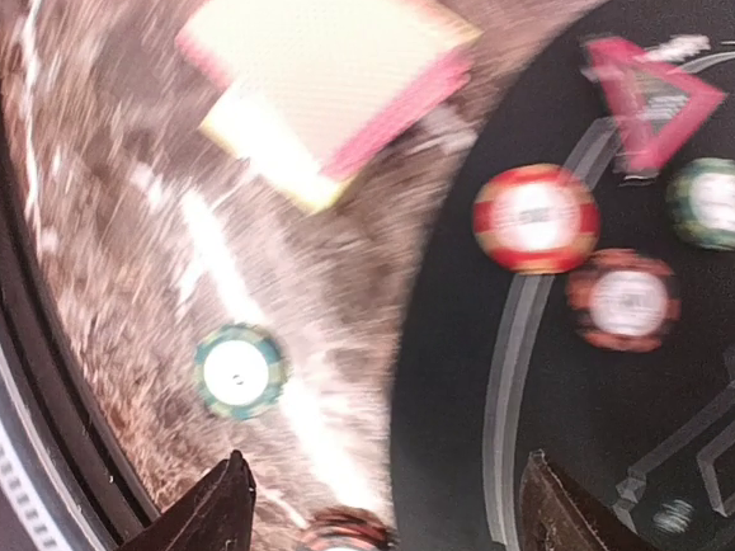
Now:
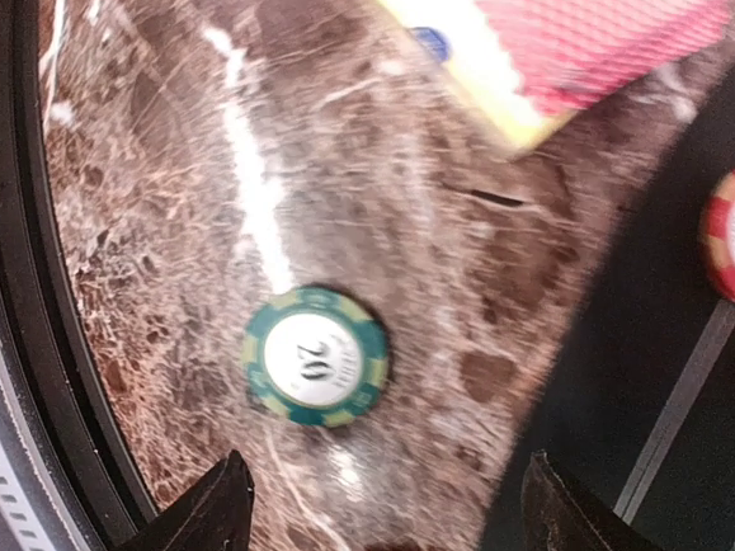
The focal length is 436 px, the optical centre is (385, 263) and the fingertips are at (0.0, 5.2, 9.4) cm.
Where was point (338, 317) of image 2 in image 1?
[245, 342]
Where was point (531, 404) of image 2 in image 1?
[390, 378]
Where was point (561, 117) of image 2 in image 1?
[346, 180]
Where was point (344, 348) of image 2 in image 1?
[252, 362]
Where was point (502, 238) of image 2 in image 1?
[340, 268]
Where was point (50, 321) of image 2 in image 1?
[66, 390]
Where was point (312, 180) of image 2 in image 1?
[216, 258]
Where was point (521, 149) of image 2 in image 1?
[326, 209]
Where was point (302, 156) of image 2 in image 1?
[207, 244]
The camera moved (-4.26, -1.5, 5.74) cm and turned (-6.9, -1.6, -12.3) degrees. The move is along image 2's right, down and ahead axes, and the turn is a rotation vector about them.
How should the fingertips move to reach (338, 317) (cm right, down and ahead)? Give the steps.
In image 1: (245, 342)
Lens distortion: too large to triangulate
Depth: about 11.4 cm
Right of the camera = (x - centre x) * depth / focal length = (338 - 385) * 11.4 / 436 = -1.2 cm
Down from the camera = (y - centre y) * depth / focal length = (317 - 263) * 11.4 / 436 = 1.4 cm
From the fingertips = (right, down, depth) - fingertips = (-1.2, 1.4, 11.4) - (0.0, 5.2, 9.4) = (-1.2, -3.8, 2.0) cm
Between the fingers? no
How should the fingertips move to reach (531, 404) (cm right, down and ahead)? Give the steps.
In image 1: (390, 378)
Lens distortion: too large to triangulate
Depth: about 11.6 cm
Right of the camera: about 4.2 cm
Down from the camera: about 4.0 cm
From the fingertips = (right, down, depth) - fingertips = (4.2, 4.0, 11.6) - (0.0, 5.2, 9.4) = (4.2, -1.2, 2.2) cm
Between the fingers? no
